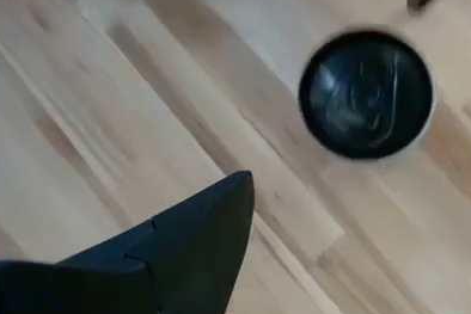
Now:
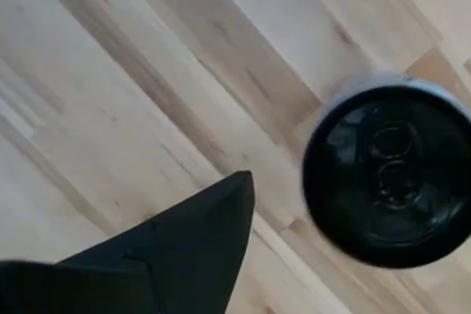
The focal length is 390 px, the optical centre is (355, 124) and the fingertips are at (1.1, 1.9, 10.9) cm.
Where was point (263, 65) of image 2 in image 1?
[297, 121]
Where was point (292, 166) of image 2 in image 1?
[319, 205]
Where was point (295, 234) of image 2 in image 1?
[323, 272]
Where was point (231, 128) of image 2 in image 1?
[269, 173]
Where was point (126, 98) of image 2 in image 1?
[187, 152]
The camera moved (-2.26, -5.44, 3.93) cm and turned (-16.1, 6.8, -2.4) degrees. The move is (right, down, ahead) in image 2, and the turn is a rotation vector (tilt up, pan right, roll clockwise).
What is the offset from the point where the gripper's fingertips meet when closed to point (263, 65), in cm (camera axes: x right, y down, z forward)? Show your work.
Same point in image 1: (297, 121)
Lens distortion: small
Corrected for the turn = (297, 121) rotated by (16.1, -6.8, 2.4) degrees = (247, 3)
Disparity in y = 3 - 65 = -62 px
Pixels from centre = 3 - 124 = -121 px
Depth = (focal length · move down - pixels from centre · move ahead) / disparity = (390 · (-5.44) - (-121) · 3.93) / (-62) = (-2121.6 - (-475.53)) / (-62) = -1646.07 / (-62) = 26.5 cm
Right of the camera = (x - centre x) · depth / focal length = (263 - 355) · 26.5 / 390 = -6.3 cm
Down from the camera = (y - centre y) · depth / focal length = (65 - 124) · 26.5 / 390 = -4.0 cm
Offset = (right, down, depth) - fingertips = (-6.3, -4.0, 26.5) - (1.1, 1.9, 10.9) = (-7.4, -5.9, 15.6) cm
Between the fingers? no
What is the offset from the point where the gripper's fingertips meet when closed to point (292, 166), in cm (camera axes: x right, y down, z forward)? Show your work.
Same point in image 1: (319, 205)
Lens distortion: small
Corrected for the turn = (319, 205) rotated by (16.1, -6.8, 2.4) degrees = (271, 92)
Disparity in y = 92 - 166 = -74 px
Pixels from centre = 92 - 124 = -32 px
Depth = (focal length · move down - pixels from centre · move ahead) / disparity = (390 · (-5.44) - (-32) · 3.93) / (-74) = (-2121.6 - (-125.76)) / (-74) = -1995.84 / (-74) = 27.0 cm
Right of the camera = (x - centre x) · depth / focal length = (292 - 355) · 27.0 / 390 = -4.4 cm
Down from the camera = (y - centre y) · depth / focal length = (166 - 124) · 27.0 / 390 = 2.9 cm
Offset = (right, down, depth) - fingertips = (-4.4, 2.9, 27.0) - (1.1, 1.9, 10.9) = (-5.5, 1.0, 16.1) cm
Between the fingers? no
